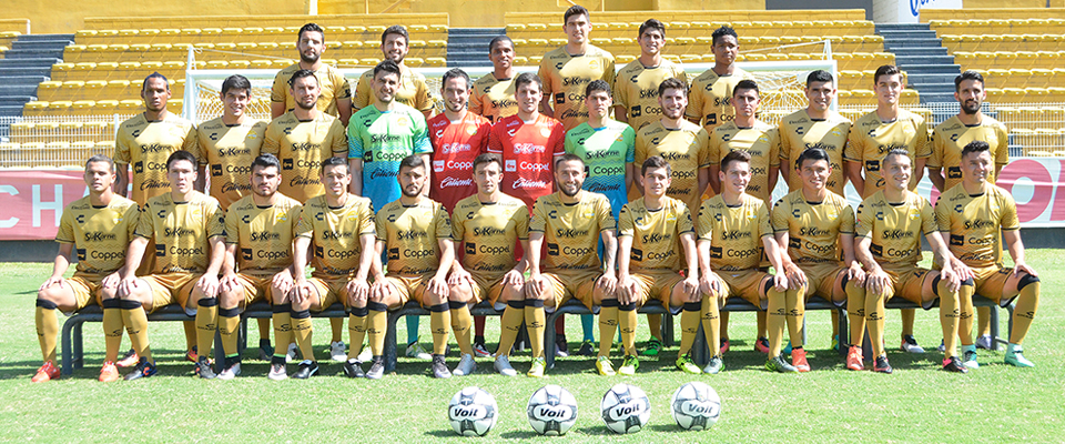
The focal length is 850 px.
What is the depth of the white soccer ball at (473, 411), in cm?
366.0
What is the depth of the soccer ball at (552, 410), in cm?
364.5
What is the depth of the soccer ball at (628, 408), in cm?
367.0
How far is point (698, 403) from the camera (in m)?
3.693
